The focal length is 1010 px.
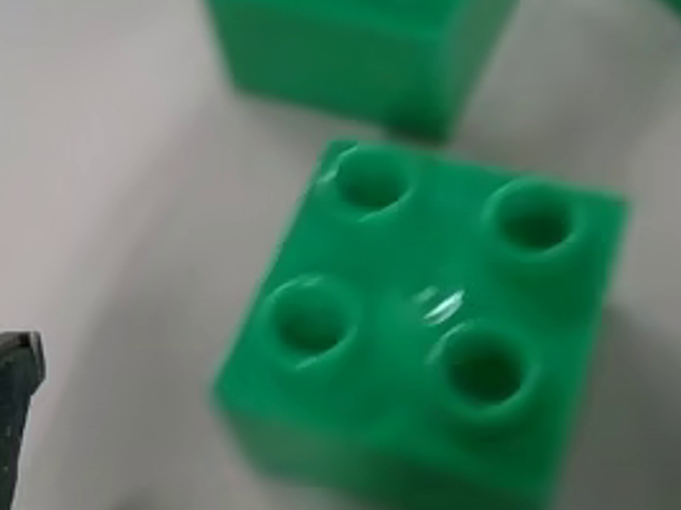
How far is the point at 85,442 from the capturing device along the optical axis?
110 millimetres

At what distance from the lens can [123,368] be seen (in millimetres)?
115

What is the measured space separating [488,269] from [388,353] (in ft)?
0.041

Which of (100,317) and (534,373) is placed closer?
(534,373)

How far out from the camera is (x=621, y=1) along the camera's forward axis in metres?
0.137

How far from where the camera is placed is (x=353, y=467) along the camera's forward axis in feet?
0.312

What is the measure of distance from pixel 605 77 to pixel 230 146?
4.9 cm

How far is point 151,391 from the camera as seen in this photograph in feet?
0.369

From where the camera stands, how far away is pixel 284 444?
97 mm

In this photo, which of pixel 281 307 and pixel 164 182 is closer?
pixel 281 307

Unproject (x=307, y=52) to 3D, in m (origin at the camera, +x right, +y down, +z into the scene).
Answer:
(-0.004, -0.025, 0.125)

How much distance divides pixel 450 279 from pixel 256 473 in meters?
0.030

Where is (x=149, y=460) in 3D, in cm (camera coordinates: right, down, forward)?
(-2.1, 2.2, 10.8)

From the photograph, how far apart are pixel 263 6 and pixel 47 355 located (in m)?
0.048

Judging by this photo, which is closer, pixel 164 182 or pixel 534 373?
pixel 534 373

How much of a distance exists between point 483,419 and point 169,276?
0.050m

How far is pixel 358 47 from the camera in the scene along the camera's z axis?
0.394ft

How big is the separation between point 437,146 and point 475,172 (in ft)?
0.095

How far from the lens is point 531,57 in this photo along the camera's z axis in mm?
134

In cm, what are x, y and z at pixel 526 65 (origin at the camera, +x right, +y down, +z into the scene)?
(2.4, -2.5, 13.3)

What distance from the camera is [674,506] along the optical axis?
97 millimetres
